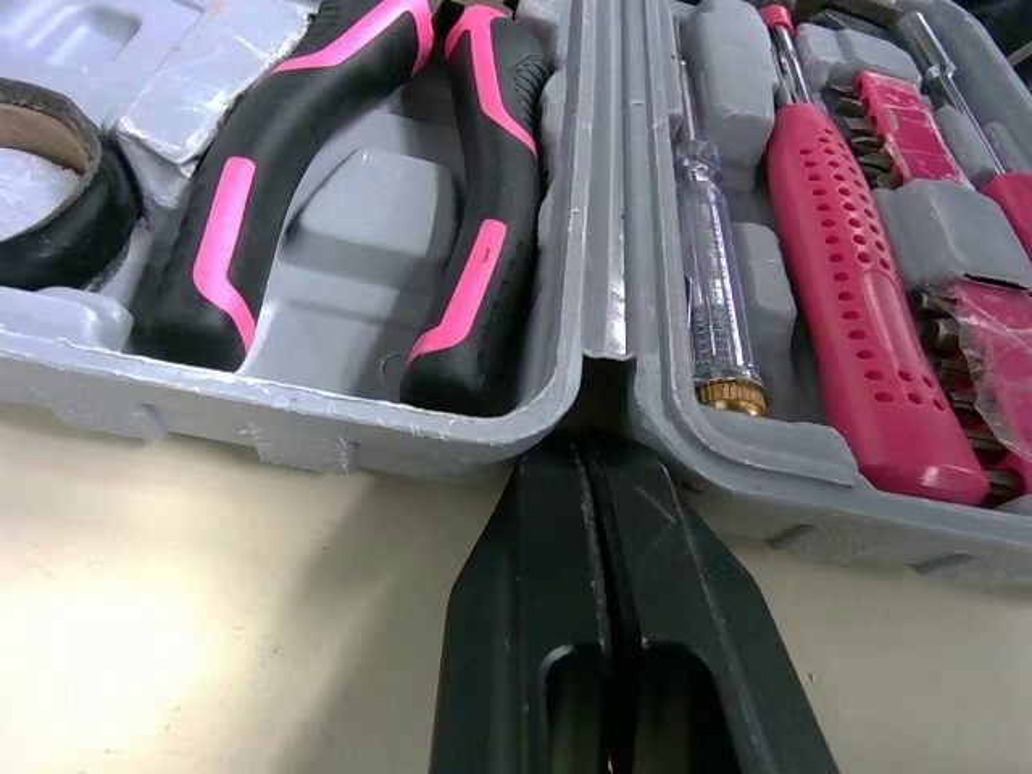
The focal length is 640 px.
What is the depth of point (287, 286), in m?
0.10
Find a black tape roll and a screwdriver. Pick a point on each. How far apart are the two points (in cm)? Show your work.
Black tape roll: pixel (66, 249), depth ≈ 8.2 cm
Screwdriver: pixel (887, 407), depth ≈ 9.4 cm
Difference across the image ≈ 11.7 cm
Depth difference = 9.4 − 8.2 = 1.2 cm
Distance = √(difference across the image² + depth difference²) = √(11.7² + 1.2²) = 11.8 cm
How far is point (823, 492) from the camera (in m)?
0.08
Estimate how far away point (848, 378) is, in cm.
9.9
